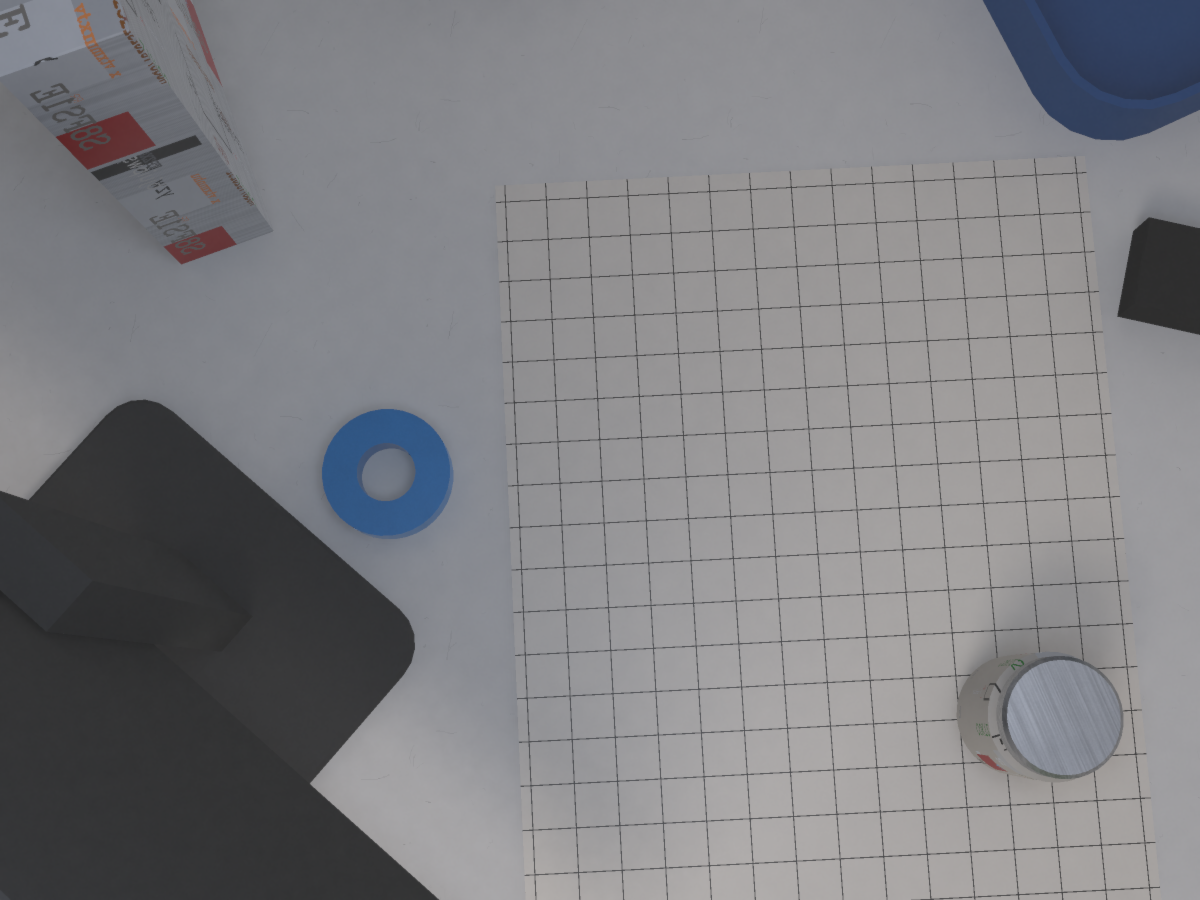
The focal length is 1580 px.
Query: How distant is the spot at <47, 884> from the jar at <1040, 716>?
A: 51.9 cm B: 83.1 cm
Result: A
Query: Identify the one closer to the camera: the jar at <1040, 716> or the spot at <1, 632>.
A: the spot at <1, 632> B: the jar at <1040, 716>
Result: A
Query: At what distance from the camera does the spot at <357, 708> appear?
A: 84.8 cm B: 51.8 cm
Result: A
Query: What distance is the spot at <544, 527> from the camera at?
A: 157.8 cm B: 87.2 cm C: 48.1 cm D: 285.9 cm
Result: B
